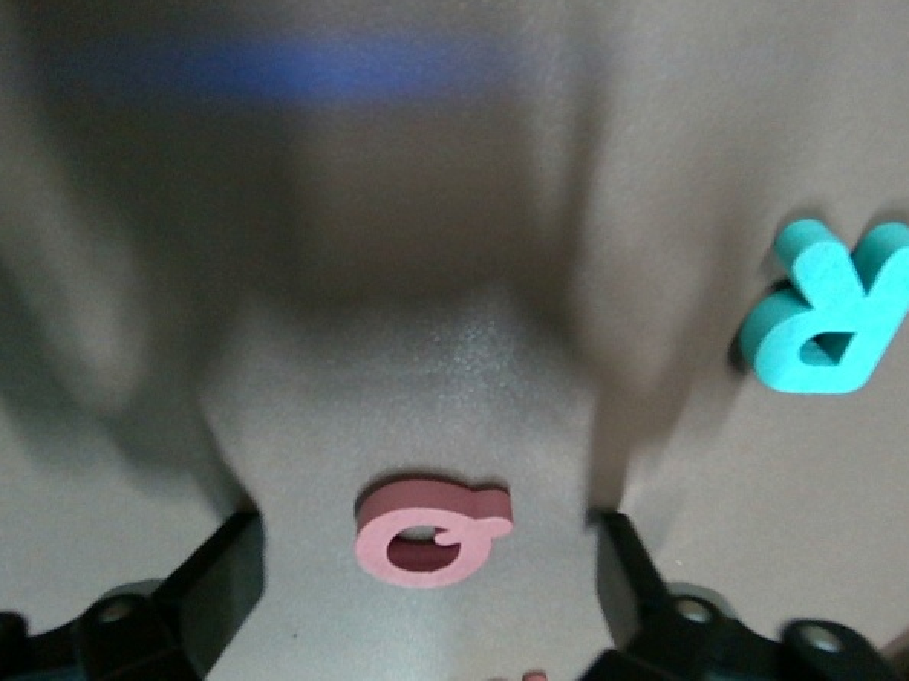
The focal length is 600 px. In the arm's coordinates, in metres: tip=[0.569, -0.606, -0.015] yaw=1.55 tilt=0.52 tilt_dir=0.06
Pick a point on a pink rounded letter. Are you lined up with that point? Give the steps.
Pink rounded letter: pixel (467, 519)
Spot straight below the gripper: (432, 544)
Offset right in the picture ≈ 0.009 m
Offset up in the picture ≈ 0.029 m
Picture right, in the arm's axes = (cos(yaw), sin(yaw)) = (cos(1.55), sin(1.55)) = (0.021, 1.000)
Picture up, in the arm's axes = (-sin(yaw), cos(yaw)) = (-1.000, 0.021)
Move = offset right · picture right + offset up · picture up = 0.009 · (0.021, 1.000) + 0.029 · (-1.000, 0.021) = (-0.029, 0.010) m
Goal = tip + move = (0.569, -0.606) + (-0.029, 0.010) = (0.540, -0.596) m
Distance to move = √((-0.029)² + 0.010²) = 0.031 m
Lined up (within 0.02 m)? 0.031 ≥ 0.02, so no
